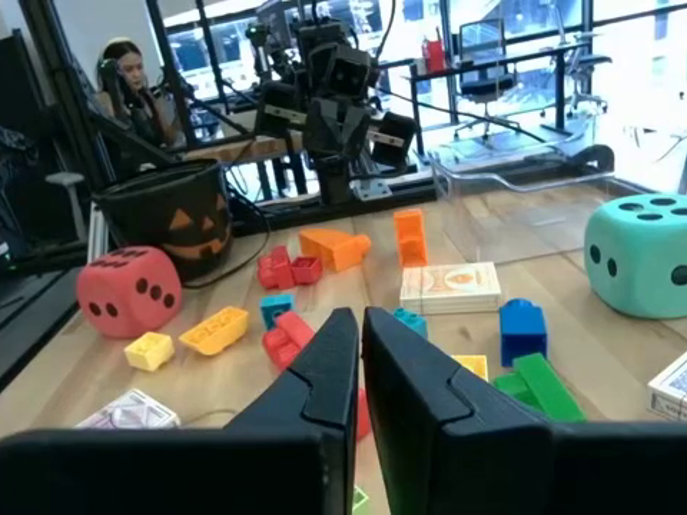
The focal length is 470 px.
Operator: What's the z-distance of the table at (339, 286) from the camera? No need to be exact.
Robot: roughly 0.53 metres
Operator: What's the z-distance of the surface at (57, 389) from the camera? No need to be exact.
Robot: roughly 0.43 metres
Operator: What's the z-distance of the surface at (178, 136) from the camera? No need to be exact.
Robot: roughly 1.98 metres
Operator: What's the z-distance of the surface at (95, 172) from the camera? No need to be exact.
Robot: roughly 0.70 metres
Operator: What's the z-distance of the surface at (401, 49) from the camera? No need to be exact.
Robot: roughly 4.55 metres
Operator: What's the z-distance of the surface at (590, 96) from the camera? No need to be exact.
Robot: roughly 4.87 metres
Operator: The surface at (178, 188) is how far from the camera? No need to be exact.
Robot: roughly 0.55 metres
